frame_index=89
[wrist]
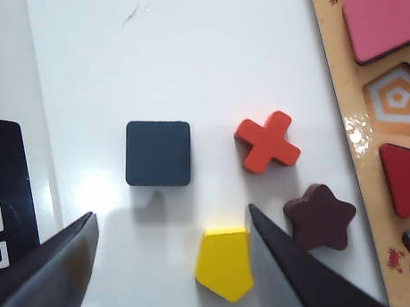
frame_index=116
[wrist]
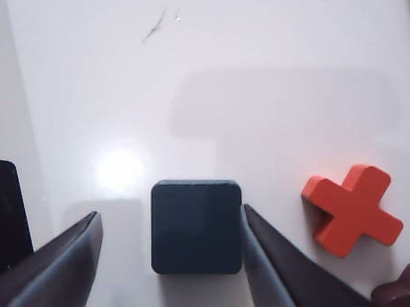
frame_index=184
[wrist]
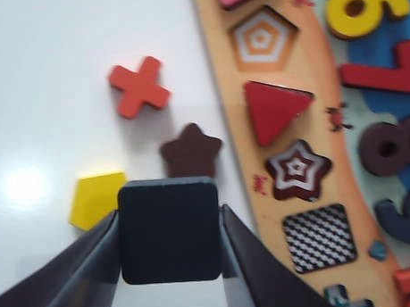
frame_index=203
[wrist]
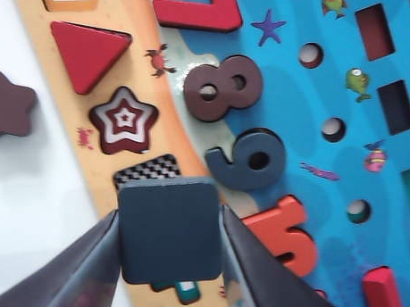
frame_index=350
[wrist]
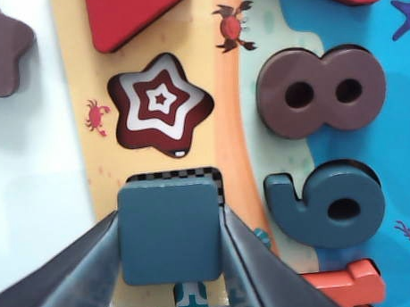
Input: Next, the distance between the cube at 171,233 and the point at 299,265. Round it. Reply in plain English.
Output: Straight line: 7 centimetres.
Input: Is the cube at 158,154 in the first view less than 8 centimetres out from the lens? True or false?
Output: False.
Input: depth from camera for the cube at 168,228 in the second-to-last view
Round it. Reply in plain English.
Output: Estimated at 11 centimetres.
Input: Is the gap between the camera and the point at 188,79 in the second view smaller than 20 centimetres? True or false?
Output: True.
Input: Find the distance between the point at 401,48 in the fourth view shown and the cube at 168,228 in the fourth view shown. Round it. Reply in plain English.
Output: Approximately 17 centimetres.
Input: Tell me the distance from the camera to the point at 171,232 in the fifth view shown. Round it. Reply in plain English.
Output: 11 centimetres or so.
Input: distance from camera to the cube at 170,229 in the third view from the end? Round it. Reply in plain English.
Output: It's about 11 centimetres away.
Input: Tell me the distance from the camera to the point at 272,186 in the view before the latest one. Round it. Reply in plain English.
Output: Around 22 centimetres.
